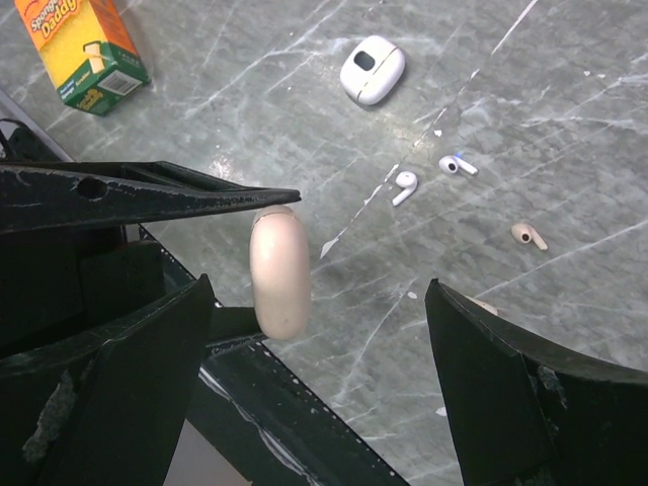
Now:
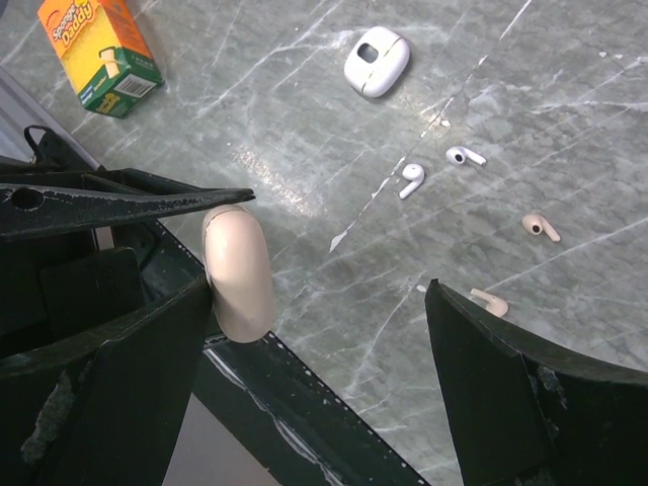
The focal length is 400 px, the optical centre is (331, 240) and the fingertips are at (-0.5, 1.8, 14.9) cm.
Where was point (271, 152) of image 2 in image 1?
[262, 156]
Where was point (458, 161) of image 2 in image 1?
[451, 170]
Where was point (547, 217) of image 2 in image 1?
[534, 226]
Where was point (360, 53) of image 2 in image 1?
[357, 60]
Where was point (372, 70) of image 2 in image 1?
[368, 78]
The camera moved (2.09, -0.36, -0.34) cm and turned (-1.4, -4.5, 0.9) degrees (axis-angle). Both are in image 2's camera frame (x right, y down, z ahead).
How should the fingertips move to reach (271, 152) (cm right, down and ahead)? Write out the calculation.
Same point in image 1: (262, 156)
Lens distortion: small
Corrected for the turn = (262, 156) rotated by (1.4, 4.5, -0.9) degrees = (292, 148)
Disparity in x = 292 - 271 = 21 px
Pixels from centre = 292 - 331 = -39 px
Depth = (focal length * move right - pixels from centre * move ahead) / disparity = (400 * 2.09 - (-39) * (-0.34)) / 21 = (836 - 13.26) / 21 = 822.74 / 21 = 39.2 cm
Right of the camera = (x - centre x) * depth / focal length = (271 - 331) * 39.2 / 400 = -5.9 cm
Down from the camera = (y - centre y) * depth / focal length = (152 - 240) * 39.2 / 400 = -8.6 cm
From the fingertips = (right, down, depth) - fingertips = (-5.9, -8.6, 39.2) - (-0.5, 1.8, 14.9) = (-5.4, -10.4, 24.3) cm
Is that point where the fingertips would close? no
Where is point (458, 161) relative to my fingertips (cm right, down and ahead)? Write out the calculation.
Same point in image 1: (451, 170)
Lens distortion: small
Corrected for the turn = (451, 170) rotated by (1.4, 4.5, -0.9) degrees = (486, 156)
Disparity in x = 486 - 458 = 28 px
Pixels from centre = 486 - 331 = 155 px
Depth = (focal length * move right - pixels from centre * move ahead) / disparity = (400 * 2.09 - 155 * (-0.34)) / 28 = (836 - (-52.7)) / 28 = 888.7 / 28 = 31.7 cm
Right of the camera = (x - centre x) * depth / focal length = (458 - 331) * 31.7 / 400 = 10.1 cm
Down from the camera = (y - centre y) * depth / focal length = (161 - 240) * 31.7 / 400 = -6.3 cm
From the fingertips = (right, down, depth) - fingertips = (10.1, -6.3, 31.7) - (-0.5, 1.8, 14.9) = (10.6, -8.1, 16.8) cm
Is that point where the fingertips would close? no
